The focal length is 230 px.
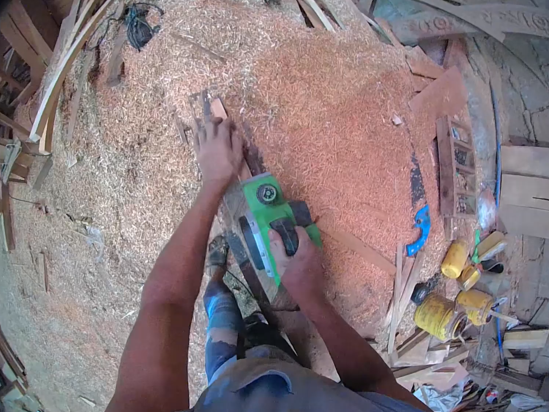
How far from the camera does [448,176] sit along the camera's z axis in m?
0.588

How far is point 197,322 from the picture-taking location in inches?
46.18

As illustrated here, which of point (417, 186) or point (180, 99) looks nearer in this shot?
point (180, 99)

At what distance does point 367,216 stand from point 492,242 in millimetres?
765

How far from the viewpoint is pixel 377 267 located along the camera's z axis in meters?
0.651

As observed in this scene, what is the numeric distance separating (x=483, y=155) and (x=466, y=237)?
0.420m

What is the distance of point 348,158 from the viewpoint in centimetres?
61.7

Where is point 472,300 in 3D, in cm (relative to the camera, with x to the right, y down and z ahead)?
(93.8, 44.3, 67.8)

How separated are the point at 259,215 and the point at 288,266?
0.410 feet

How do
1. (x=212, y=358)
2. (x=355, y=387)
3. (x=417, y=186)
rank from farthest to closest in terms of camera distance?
(x=417, y=186) > (x=212, y=358) > (x=355, y=387)

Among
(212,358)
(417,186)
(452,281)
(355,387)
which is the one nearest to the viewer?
(355,387)

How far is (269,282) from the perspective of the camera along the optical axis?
0.574 meters

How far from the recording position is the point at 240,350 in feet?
1.809

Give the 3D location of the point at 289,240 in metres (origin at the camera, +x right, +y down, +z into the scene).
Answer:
(0.025, 0.059, 0.386)

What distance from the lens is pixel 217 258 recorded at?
1.220 meters

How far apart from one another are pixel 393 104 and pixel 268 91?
0.398 m

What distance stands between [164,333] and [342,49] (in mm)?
818

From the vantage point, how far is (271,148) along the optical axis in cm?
57.5

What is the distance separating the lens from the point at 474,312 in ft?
2.073

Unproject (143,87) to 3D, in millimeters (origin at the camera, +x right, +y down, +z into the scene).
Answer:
(-434, -390, 572)

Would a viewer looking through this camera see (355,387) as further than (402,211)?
No

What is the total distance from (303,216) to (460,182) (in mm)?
663

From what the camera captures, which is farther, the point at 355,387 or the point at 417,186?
the point at 417,186
